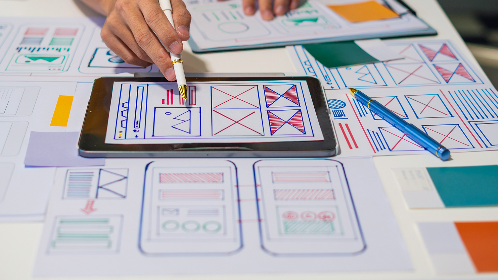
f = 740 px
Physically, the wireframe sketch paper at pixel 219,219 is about 28 centimetres in length.
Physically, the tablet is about 23 centimetres in length.
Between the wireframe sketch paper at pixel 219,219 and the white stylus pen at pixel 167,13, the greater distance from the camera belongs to the white stylus pen.
